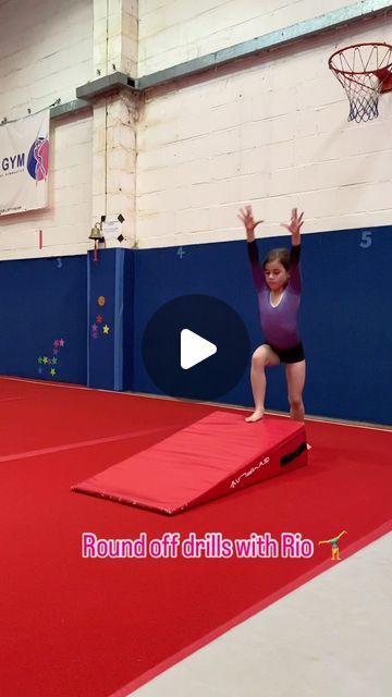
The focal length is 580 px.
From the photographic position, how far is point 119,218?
21.1ft

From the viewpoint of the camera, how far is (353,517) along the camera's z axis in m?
2.43

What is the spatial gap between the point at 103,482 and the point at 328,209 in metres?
3.38

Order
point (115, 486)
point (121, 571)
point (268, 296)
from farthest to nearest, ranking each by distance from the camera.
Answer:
point (268, 296) > point (115, 486) > point (121, 571)

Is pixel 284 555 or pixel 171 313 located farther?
pixel 171 313

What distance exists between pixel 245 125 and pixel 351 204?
4.74 ft

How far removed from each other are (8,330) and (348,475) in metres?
5.93

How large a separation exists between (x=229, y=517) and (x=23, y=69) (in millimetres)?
7460

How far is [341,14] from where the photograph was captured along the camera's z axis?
16.1 ft

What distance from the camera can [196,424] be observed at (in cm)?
340

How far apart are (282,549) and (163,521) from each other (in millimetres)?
518

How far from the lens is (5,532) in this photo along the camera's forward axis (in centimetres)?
225

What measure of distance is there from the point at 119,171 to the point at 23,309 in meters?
2.42

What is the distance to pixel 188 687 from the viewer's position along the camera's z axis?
1.26 metres

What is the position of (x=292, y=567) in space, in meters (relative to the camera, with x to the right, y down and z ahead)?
(0.32, 0.73, 1.95)

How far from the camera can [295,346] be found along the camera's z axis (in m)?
3.68

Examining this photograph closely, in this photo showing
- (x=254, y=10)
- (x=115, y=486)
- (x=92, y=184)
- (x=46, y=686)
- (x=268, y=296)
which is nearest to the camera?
(x=46, y=686)

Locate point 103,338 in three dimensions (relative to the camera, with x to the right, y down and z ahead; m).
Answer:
(-1.04, -0.12, 6.55)

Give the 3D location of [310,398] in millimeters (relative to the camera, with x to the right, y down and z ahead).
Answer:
(1018, 439, 5152)

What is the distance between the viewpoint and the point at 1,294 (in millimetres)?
8023

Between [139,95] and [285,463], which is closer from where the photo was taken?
[285,463]

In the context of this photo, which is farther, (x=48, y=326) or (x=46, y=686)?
(x=48, y=326)

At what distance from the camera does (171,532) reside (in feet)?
7.39
